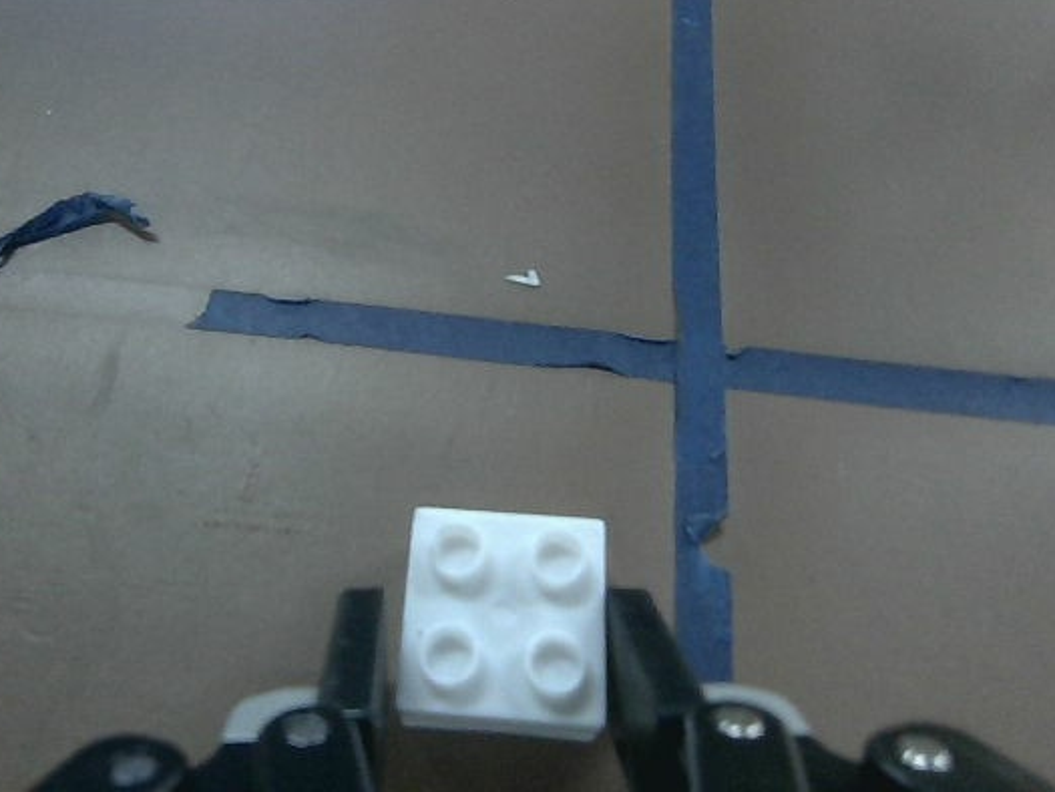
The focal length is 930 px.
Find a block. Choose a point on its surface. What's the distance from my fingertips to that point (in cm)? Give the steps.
Where the fingertips would meet: at (495, 652), depth ≈ 16.0 cm
Block: at (503, 612), depth ≈ 14.1 cm
Ahead = object depth - fingertip depth = 14.1 - 16.0 = -1.9 cm
Right of the fingertips ≈ 0.0 cm
Down from the fingertips ≈ -1.3 cm
Distance = √(ahead² + right² + down²) = √((-1.9)² + 0.0² + (-1.3)²) = 2.3 cm
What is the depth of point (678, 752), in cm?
11.4
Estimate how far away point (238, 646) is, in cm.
16.4
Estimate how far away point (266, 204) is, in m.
0.215
